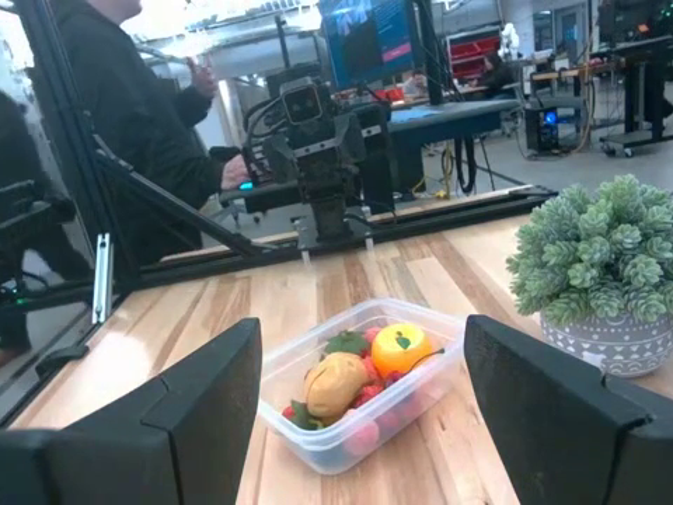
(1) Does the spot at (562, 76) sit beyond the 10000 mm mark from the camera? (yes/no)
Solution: no
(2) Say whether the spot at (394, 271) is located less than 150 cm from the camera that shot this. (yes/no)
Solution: yes
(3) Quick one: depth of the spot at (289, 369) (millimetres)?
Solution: 390
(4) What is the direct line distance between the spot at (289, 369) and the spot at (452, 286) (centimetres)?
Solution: 25.8
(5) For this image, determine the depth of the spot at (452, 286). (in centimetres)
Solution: 56.4
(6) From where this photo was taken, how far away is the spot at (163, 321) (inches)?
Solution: 24.7
